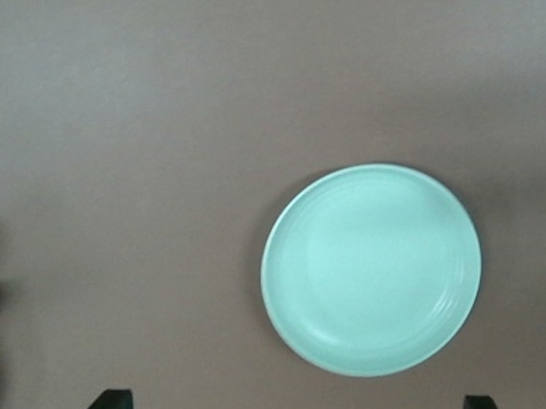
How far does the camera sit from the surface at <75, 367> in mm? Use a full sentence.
The distance from the camera to the surface at <75, 367> comes out to 545 millimetres.
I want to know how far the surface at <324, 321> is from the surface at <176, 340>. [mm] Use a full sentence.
The distance separating the surface at <324, 321> and the surface at <176, 340> is roughly 141 millimetres.
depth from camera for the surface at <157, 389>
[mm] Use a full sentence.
The distance between the lens and the surface at <157, 389> is 549 millimetres.
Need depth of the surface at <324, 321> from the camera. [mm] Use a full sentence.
From the lens, the surface at <324, 321> is about 525 millimetres away.
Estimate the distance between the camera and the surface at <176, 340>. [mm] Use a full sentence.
The surface at <176, 340> has a depth from the camera of 538 millimetres.
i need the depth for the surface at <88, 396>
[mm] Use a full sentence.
Along the camera's viewing axis, the surface at <88, 396> is 551 millimetres out.
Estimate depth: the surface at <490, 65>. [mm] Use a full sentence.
The distance from the camera to the surface at <490, 65> comes out to 481 millimetres.
